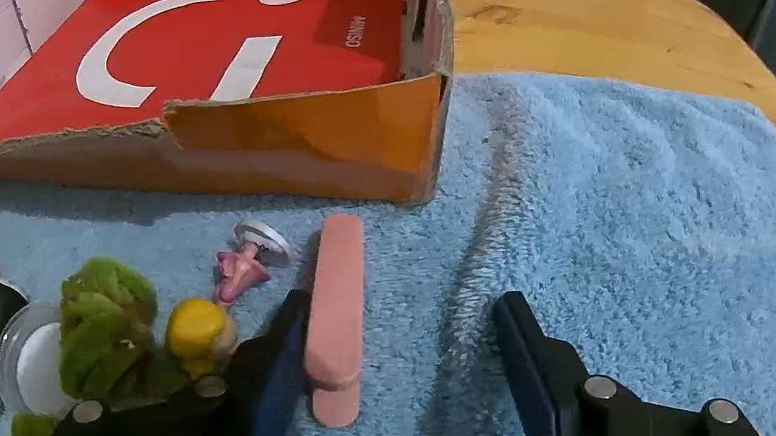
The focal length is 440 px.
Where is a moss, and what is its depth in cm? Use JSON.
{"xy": [106, 327], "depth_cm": 8.5}
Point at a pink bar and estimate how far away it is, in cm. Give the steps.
Location: (336, 313)
Edge pixels: (308, 319), (363, 322)
Size in the image = √((363 - 308)² + (322 - 319)²) = 55 px
Actual size ≈ 1.4 cm
Depth = focal length × actual size / size in the image = 440 × 1.4 / 55 = 11.2 cm
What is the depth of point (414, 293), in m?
0.132
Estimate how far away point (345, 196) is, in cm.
14.9
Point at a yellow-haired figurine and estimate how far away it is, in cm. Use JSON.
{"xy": [198, 331], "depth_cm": 10.2}
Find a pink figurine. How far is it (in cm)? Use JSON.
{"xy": [244, 270], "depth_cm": 11.8}
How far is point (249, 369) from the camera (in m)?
0.080
